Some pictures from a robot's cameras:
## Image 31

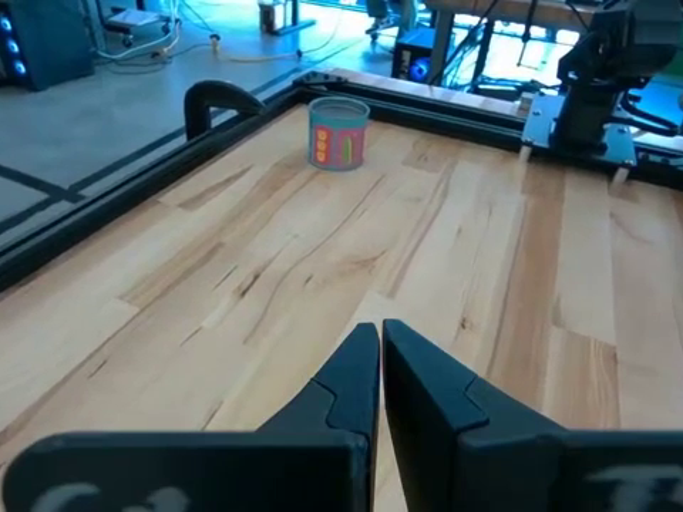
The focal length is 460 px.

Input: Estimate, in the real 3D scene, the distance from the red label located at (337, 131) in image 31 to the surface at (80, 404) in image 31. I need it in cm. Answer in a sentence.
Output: In the real scene, the red label located at (337, 131) in image 31 and the surface at (80, 404) in image 31 are separated by 33.7 cm, point to point.
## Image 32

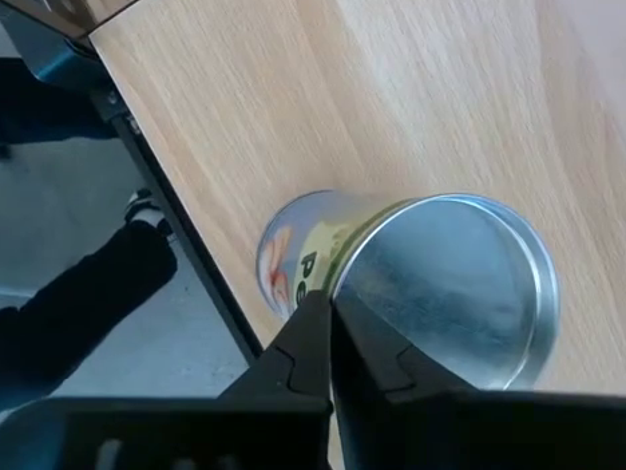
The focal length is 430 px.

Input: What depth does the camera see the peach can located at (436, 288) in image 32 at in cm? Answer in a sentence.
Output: From where the picture was taken, the peach can located at (436, 288) in image 32 is about 13.8 cm away.
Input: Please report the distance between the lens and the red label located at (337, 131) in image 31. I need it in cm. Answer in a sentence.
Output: The distance from the camera to the red label located at (337, 131) in image 31 comes out to 47.4 cm.
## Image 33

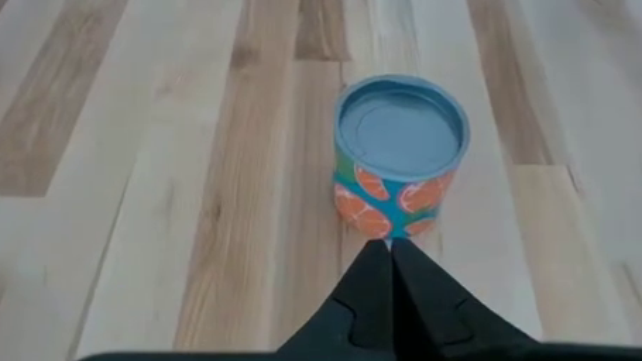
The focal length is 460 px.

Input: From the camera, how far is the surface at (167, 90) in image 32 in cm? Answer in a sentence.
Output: The camera is separated from the surface at (167, 90) in image 32 by 19.6 cm.
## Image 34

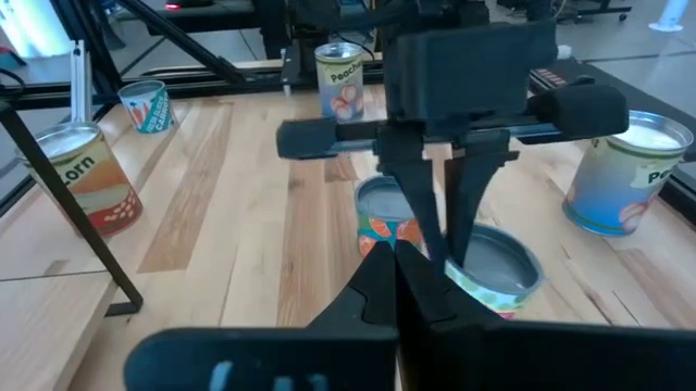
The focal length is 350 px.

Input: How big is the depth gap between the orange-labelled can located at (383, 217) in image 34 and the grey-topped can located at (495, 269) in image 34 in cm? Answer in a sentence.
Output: The front-to-back separation from the grey-topped can located at (495, 269) in image 34 back to the orange-labelled can located at (383, 217) in image 34 is 6.2 cm.
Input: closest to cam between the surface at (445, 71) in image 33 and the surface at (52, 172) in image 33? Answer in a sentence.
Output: For the surface at (445, 71) in image 33 versus the surface at (52, 172) in image 33, closer to the camera is the surface at (52, 172) in image 33.
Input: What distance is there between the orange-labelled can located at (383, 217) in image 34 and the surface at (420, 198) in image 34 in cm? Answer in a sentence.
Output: Going straight from the orange-labelled can located at (383, 217) in image 34 to the surface at (420, 198) in image 34 covers 8.5 cm.
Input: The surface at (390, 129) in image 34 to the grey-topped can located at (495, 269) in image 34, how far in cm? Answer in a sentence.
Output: The direct distance between the surface at (390, 129) in image 34 and the grey-topped can located at (495, 269) in image 34 works out to 11.1 cm.
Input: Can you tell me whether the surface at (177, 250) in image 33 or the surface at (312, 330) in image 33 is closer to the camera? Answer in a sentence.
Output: Of the surface at (177, 250) in image 33 and the surface at (312, 330) in image 33, the camera is closer to the surface at (312, 330) in image 33.
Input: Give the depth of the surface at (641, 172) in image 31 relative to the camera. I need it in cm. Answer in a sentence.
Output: The surface at (641, 172) in image 31 lies at roughly 53.1 cm from the camera.
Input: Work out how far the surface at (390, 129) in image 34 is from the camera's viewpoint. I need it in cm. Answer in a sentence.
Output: Measured from the camera, the surface at (390, 129) in image 34 is 19.2 cm away.
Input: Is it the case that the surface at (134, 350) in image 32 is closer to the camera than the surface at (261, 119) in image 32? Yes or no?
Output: no
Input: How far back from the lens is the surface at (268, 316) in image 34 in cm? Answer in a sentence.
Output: As far as I can tell, the surface at (268, 316) in image 34 is 27.9 cm from the camera.
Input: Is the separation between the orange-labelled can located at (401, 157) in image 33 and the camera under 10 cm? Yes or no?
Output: no
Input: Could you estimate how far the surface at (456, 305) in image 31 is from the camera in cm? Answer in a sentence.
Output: The surface at (456, 305) in image 31 is at a depth of 34.6 cm.
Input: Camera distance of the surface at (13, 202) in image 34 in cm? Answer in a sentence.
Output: The surface at (13, 202) in image 34 is at a depth of 40.5 cm.
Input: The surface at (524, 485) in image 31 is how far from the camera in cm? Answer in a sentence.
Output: The range from the camera to the surface at (524, 485) in image 31 is 4.2 cm.
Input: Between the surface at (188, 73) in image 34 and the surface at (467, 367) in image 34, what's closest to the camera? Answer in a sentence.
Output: The nearer to the camera, of the surface at (188, 73) in image 34 and the surface at (467, 367) in image 34, is the surface at (467, 367) in image 34.
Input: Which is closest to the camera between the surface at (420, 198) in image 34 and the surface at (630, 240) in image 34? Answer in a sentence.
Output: Between the surface at (420, 198) in image 34 and the surface at (630, 240) in image 34, the one that comes first in depth is the surface at (420, 198) in image 34.
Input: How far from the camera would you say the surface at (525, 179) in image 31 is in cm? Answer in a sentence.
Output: The surface at (525, 179) in image 31 has a depth from the camera of 51.4 cm.
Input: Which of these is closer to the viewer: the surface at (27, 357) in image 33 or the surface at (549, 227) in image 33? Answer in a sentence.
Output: Looking at the surface at (27, 357) in image 33 and the surface at (549, 227) in image 33, what sits nearer the lens is the surface at (27, 357) in image 33.
